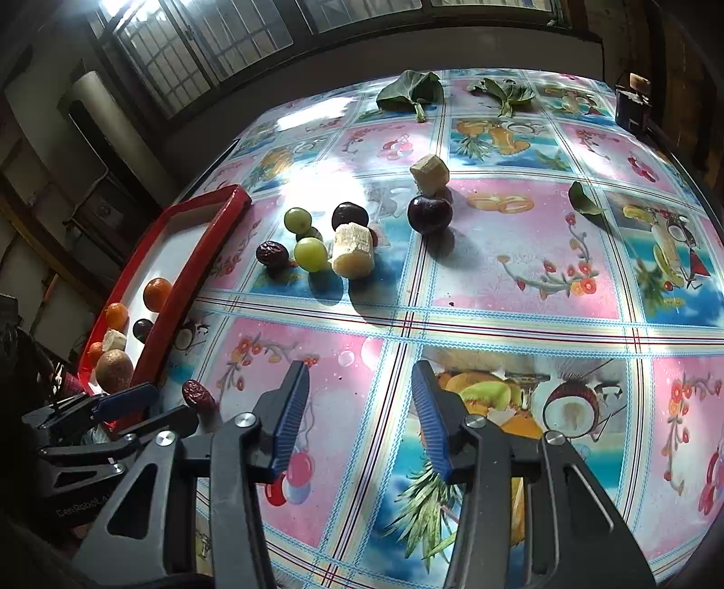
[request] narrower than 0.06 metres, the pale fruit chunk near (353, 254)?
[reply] yes
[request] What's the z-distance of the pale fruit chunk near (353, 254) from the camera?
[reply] about 0.168 metres
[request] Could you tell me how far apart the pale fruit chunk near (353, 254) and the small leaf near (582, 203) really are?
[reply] about 0.183 metres
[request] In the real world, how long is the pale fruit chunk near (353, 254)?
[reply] about 0.037 metres
